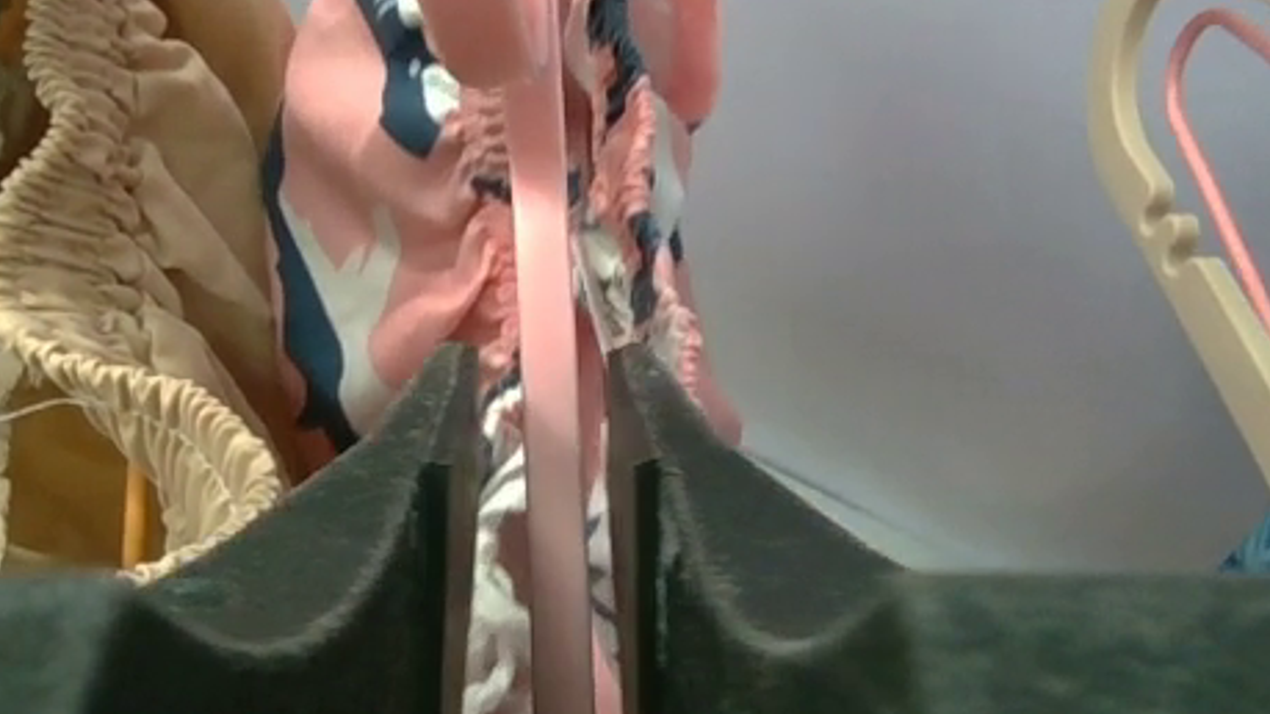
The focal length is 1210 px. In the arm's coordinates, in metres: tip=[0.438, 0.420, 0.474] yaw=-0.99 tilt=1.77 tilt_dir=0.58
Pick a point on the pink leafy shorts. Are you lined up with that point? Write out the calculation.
Pink leafy shorts: at (374, 142)
Going straight down, the gripper lands at: (543, 366)
Gap right in the image ≈ -0.025 m
Gap up in the image ≈ 0.045 m
Image right, in the arm's axes = (cos(yaw), sin(yaw)) = (cos(-0.99), sin(-0.99)) = (0.549, -0.836)
Image up, in the arm's axes = (-sin(yaw), cos(yaw)) = (0.836, 0.549)
Move = gap right × image right + gap up × image up = -0.025 × (0.549, -0.836) + 0.045 × (0.836, 0.549) = (0.024, 0.046) m
Target = tip + move = (0.438, 0.420) + (0.024, 0.046) = (0.462, 0.466) m
Length of the move = √(0.024² + 0.046²) = 0.052 m
Lined up (within 0.02 m)? 0.052 ≥ 0.02, so no
